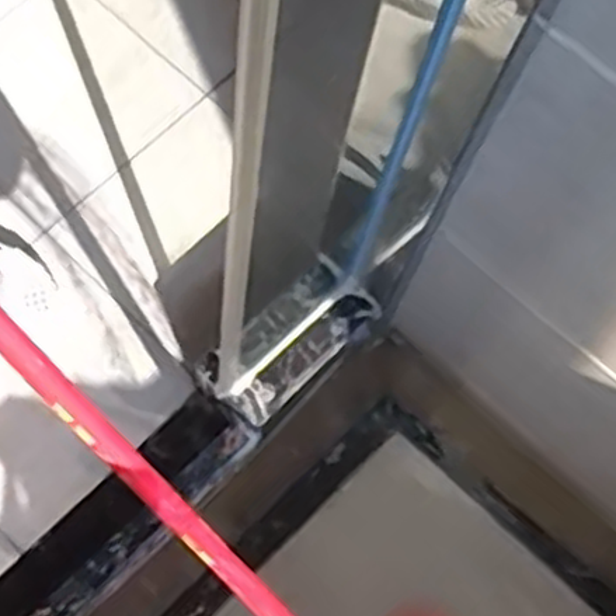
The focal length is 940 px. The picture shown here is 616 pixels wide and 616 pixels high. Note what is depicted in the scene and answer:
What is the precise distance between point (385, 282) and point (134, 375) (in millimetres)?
331

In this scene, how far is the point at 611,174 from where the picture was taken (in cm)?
75.4

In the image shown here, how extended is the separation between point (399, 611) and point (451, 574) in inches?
2.92

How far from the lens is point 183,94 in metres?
1.306

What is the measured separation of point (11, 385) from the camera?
1.117 metres

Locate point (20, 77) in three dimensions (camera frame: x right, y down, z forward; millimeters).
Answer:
(-404, -321, 1299)

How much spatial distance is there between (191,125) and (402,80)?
0.958 ft

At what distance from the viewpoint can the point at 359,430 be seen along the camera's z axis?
3.864 ft

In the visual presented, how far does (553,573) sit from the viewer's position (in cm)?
110.2

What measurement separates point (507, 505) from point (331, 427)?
22.6cm

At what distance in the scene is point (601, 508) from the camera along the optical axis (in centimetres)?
110.8

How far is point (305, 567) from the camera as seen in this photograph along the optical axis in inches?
42.46

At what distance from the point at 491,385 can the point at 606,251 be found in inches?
12.61

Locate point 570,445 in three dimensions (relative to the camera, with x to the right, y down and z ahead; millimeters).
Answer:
(281, 152, 1059)

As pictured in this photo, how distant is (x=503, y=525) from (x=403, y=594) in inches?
5.71

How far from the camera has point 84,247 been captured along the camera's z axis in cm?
120.7

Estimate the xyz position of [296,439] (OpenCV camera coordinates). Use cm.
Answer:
(-1.6, 16.5, 116.3)

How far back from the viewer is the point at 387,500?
112.1 cm
